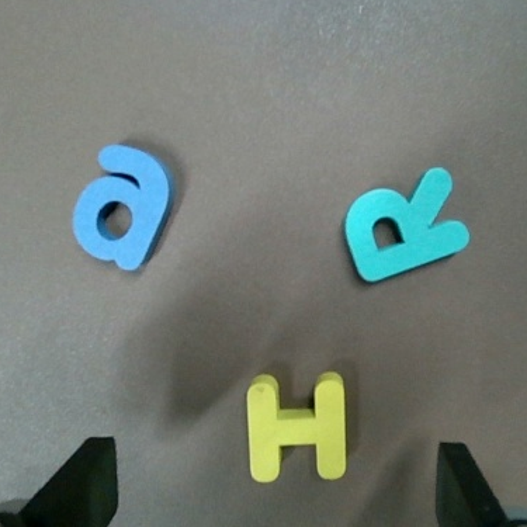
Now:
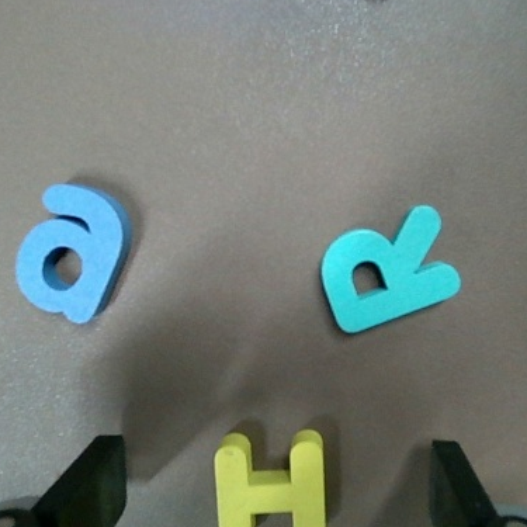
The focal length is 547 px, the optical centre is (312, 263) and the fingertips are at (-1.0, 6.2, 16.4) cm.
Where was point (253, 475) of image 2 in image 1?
[281, 412]
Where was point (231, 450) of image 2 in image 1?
[262, 387]
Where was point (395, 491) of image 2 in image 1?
[408, 430]
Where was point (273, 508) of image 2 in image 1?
[298, 440]
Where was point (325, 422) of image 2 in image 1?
[346, 364]
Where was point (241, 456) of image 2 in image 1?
[270, 392]
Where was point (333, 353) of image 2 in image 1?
[355, 300]
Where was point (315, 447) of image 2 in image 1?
[337, 387]
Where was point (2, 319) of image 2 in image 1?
[57, 268]
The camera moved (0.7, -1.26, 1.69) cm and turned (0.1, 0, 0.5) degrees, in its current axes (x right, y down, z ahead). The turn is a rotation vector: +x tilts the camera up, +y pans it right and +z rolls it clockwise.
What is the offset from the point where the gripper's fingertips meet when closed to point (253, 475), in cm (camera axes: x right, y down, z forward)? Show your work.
Match in image 1: (281, 412)
Lens distortion: small
Corrected for the turn = (281, 412) rotated by (-0.1, 0, -0.5) degrees = (282, 413)
Shift in y = 413 − 475 = -62 px
Pixels from centre = 413 − 263 = 150 px
Depth = (focal length × move down − pixels from centre × move ahead) / shift = (547 × (-1.26) − 150 × 1.69) / (-62) = (-689.22 − 253.5) / (-62) = -942.72 / (-62) = 15.2 cm
Right of the camera = (x − centre x) × depth / focal length = (253 − 312) × 15.2 / 547 = -1.6 cm
Down from the camera = (y − centre y) × depth / focal length = (475 − 263) × 15.2 / 547 = 5.9 cm
Offset = (right, down, depth) − fingertips = (-1.6, 5.9, 15.2) − (-1.0, 6.2, 16.4) = (-0.6, -0.3, -1.2) cm
Would closing now pinch that exact spot? yes
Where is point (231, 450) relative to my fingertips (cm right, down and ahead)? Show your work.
Match in image 1: (262, 387)
Lens distortion: small
Corrected for the turn = (262, 387) rotated by (-0.1, 0, -0.5) degrees = (263, 388)
Shift in y = 388 − 450 = -62 px
Pixels from centre = 388 − 263 = 125 px
Depth = (focal length × move down − pixels from centre × move ahead) / shift = (547 × (-1.26) − 125 × 1.69) / (-62) = (-689.22 − 211.25) / (-62) = -900.47 / (-62) = 14.5 cm
Right of the camera = (x − centre x) × depth / focal length = (231 − 312) × 14.5 / 547 = -2.1 cm
Down from the camera = (y − centre y) × depth / focal length = (450 − 263) × 14.5 / 547 = 5.0 cm
Offset = (right, down, depth) − fingertips = (-2.1, 5.0, 14.5) − (-1.0, 6.2, 16.4) = (-1.1, -1.2, -1.9) cm
Would closing now pinch that exact spot? maybe
